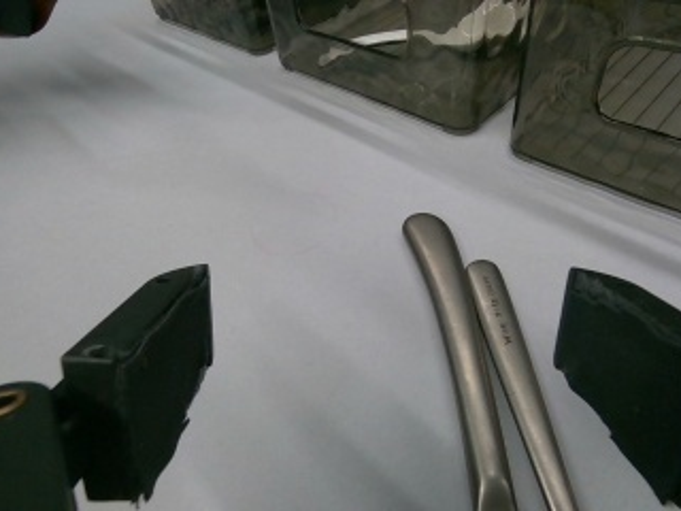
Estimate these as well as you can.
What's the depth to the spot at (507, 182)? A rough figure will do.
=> Around 20 cm.
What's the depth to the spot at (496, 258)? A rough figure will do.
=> Around 18 cm.
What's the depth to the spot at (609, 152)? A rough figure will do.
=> Around 18 cm.
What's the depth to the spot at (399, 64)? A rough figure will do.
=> Around 23 cm.
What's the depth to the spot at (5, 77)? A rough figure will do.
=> Around 36 cm.
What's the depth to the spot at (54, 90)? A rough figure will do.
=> Around 34 cm.
